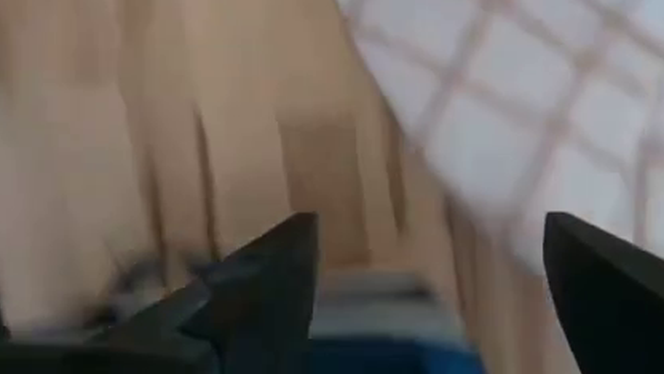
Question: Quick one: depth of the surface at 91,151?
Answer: 32 centimeters

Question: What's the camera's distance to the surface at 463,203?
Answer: 31 centimeters

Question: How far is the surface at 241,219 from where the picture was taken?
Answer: 32 centimeters

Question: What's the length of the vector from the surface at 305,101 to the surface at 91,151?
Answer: 13 centimeters

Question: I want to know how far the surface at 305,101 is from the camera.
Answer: 30 centimeters

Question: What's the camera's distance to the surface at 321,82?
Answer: 30 centimeters

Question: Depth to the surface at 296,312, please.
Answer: 9 centimeters

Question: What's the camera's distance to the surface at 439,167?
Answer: 31 centimeters

